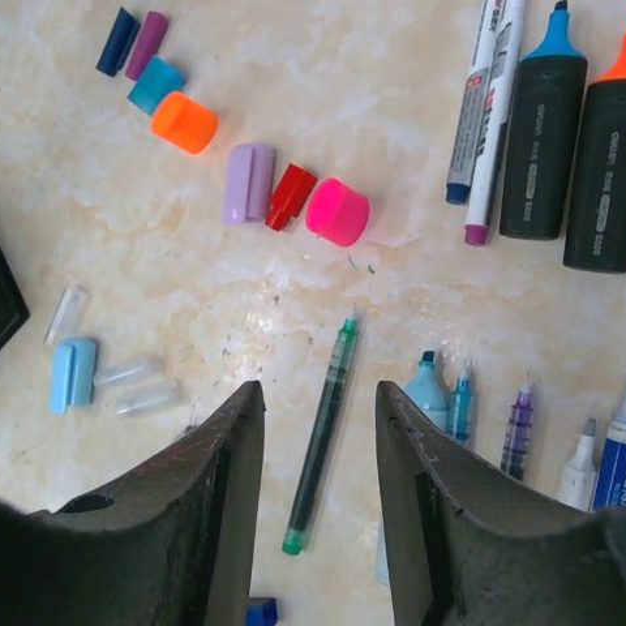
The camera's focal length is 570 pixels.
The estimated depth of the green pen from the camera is 0.267 m.
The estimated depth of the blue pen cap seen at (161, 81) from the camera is 0.327 m.
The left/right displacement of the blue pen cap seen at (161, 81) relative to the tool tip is 0.097 m left.
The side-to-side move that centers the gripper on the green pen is 0.001 m right.
